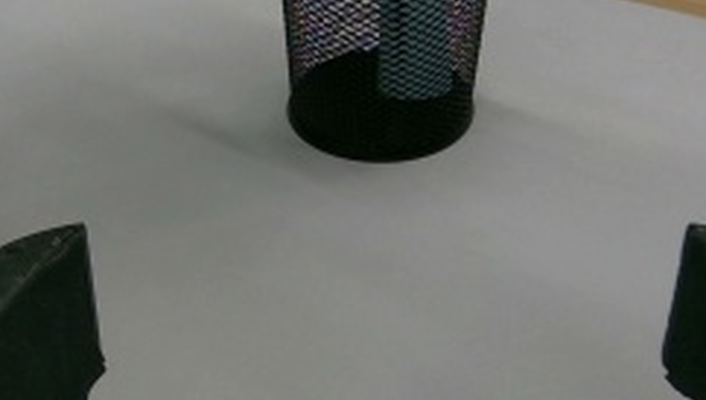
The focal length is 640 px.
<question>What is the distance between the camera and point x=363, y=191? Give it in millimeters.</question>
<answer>248 mm.</answer>
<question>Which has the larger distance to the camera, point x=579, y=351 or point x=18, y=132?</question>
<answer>Point x=18, y=132.</answer>
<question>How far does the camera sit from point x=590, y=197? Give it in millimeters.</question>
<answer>244 mm.</answer>
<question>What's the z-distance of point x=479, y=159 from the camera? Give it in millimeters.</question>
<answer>262 mm.</answer>
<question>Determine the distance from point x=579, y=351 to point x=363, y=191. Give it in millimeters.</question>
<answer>98 mm.</answer>
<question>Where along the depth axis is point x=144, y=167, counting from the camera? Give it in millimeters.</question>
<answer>259 mm.</answer>
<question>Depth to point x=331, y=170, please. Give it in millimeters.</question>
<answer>257 mm.</answer>
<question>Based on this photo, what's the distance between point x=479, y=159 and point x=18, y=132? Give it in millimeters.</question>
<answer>204 mm.</answer>
